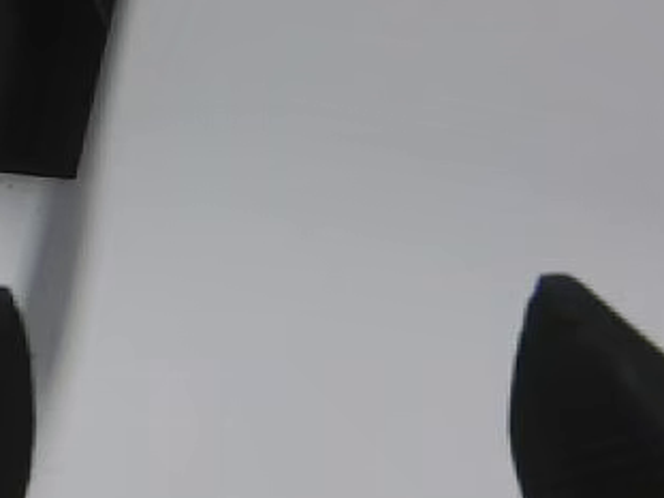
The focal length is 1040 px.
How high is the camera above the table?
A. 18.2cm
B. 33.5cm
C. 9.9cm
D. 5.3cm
B
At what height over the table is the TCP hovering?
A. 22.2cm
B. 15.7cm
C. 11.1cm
A
